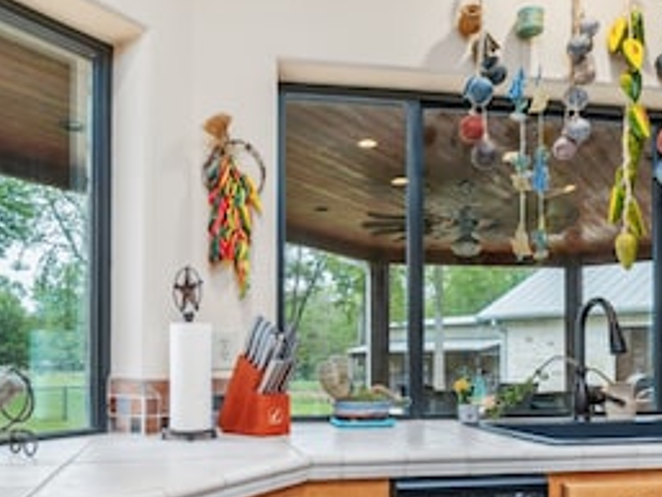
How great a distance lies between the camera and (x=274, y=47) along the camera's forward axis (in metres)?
2.24

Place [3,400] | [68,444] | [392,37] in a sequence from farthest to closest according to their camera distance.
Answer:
[392,37] > [68,444] > [3,400]

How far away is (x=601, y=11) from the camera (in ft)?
8.43

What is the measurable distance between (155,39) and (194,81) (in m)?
0.15

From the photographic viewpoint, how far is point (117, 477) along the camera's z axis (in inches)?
47.3

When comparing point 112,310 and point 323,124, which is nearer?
point 112,310

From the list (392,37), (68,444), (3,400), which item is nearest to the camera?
(3,400)

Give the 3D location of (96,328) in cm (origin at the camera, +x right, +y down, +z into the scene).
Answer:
(-65, 23, 197)

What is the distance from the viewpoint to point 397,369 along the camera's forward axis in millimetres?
2395

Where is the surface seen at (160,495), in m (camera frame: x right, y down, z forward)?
(-0.27, 0.39, 1.09)

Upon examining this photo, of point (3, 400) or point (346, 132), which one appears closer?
point (3, 400)

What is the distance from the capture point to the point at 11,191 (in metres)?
1.81

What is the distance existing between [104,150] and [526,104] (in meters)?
1.35

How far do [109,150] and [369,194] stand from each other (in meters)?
0.86

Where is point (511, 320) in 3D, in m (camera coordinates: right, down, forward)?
(0.62, 0.26, 2.56)

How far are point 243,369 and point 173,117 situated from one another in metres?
0.75

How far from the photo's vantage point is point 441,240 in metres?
2.53

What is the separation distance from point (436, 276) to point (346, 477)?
3.58 ft

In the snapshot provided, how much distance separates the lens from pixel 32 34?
1911 millimetres

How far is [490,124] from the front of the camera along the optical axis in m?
2.59

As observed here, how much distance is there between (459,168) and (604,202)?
0.55 meters

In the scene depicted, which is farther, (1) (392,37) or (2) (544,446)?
(1) (392,37)

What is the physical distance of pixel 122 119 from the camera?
2.07 metres
